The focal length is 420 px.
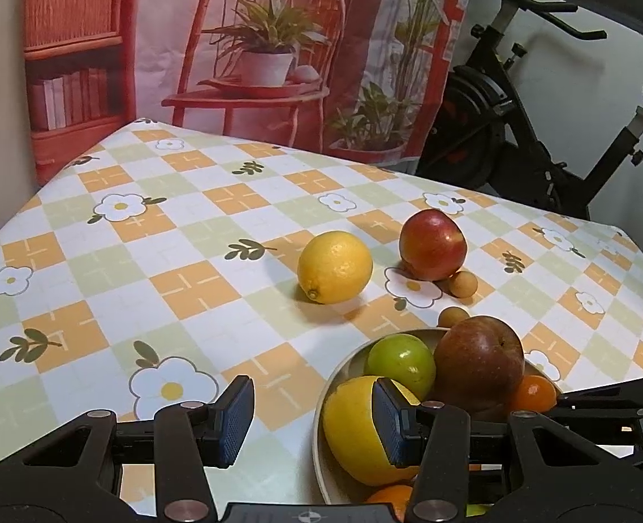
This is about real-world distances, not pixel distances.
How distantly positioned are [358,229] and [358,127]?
2.788ft

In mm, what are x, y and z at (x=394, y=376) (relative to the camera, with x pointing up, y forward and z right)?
(-67, 239, 43)

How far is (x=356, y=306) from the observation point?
1.120 feet

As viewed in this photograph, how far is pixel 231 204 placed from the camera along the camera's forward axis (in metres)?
0.431

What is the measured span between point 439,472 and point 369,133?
1.260 meters

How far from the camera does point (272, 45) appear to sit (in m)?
0.869

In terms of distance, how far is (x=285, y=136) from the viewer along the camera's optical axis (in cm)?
105.1

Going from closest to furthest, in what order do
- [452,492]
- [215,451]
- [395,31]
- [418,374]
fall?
[452,492]
[215,451]
[418,374]
[395,31]

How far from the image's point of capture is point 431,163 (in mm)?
1543

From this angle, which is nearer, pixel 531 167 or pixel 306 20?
pixel 306 20

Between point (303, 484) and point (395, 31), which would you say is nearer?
point (303, 484)

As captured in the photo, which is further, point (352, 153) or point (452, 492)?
point (352, 153)

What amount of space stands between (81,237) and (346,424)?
291 millimetres

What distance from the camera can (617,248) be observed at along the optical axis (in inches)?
22.51

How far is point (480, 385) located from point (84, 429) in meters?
0.218

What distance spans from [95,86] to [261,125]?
42.7 cm

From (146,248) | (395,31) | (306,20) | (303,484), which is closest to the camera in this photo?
(303,484)

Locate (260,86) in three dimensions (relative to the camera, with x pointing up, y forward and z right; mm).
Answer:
(407, 918, -139)

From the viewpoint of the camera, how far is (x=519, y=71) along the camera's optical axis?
141.9cm

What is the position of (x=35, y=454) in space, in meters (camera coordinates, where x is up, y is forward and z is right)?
(-0.039, 0.066, -0.059)

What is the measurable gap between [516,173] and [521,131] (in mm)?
148

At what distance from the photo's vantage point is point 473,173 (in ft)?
4.727

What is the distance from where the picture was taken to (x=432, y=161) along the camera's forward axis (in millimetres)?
1530
